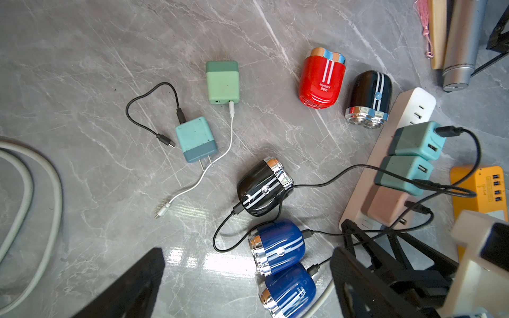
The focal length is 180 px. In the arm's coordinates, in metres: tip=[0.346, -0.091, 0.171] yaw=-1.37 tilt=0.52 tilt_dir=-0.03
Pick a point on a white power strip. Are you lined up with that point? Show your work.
White power strip: at (414, 104)
Going straight down, the gripper lands at: (234, 198)
Error right in the image: about 0.244 m
Error up in the image: about 0.123 m
Image right, in the arm's axes = (cos(yaw), sin(yaw)) = (cos(-1.37), sin(-1.37)) = (0.199, -0.980)
Image up, in the arm's axes = (-sin(yaw), cos(yaw)) = (0.980, 0.199)
Move = error right * image right + error up * image up = 0.244 * (0.199, -0.980) + 0.123 * (0.980, 0.199) = (0.169, -0.215) m
Target = tip + move = (0.346, -0.091) + (0.169, -0.215) = (0.515, -0.306) m
Length of the move = sqrt(0.169^2 + (-0.215)^2) = 0.273 m
Lined up (within 0.02 m)? 0.273 >= 0.02, so no
